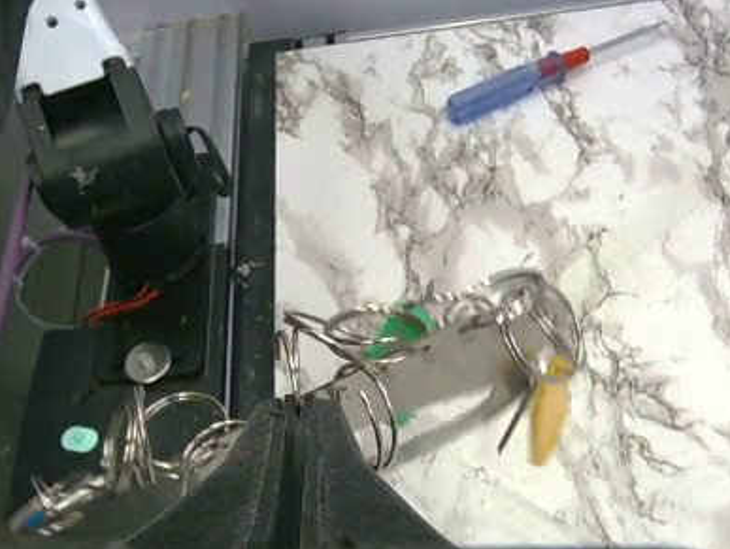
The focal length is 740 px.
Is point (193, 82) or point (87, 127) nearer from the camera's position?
point (87, 127)

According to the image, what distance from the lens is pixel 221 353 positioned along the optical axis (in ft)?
1.506

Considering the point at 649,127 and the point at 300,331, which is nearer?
the point at 300,331

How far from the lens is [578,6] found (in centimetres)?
65.4

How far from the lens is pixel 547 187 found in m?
0.522

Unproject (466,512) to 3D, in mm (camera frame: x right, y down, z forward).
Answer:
(53, 125, 382)

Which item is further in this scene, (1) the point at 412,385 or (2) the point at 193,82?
(2) the point at 193,82

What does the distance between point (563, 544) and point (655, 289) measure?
0.573 ft

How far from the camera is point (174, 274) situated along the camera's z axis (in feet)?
1.587

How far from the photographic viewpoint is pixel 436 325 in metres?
0.451

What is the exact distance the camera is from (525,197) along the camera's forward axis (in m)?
0.518

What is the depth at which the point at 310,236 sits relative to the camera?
1.695 ft

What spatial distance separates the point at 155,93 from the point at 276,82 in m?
0.104

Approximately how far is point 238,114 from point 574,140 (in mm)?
266

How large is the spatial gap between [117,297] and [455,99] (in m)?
0.285

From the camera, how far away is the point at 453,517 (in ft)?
1.252

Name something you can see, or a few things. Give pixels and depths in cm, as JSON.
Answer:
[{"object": "yellow key", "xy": [551, 417], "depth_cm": 40.8}, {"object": "green key", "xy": [398, 329], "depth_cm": 44.7}]

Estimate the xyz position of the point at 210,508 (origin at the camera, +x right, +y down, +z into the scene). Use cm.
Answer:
(-1.9, 2.8, 8.7)
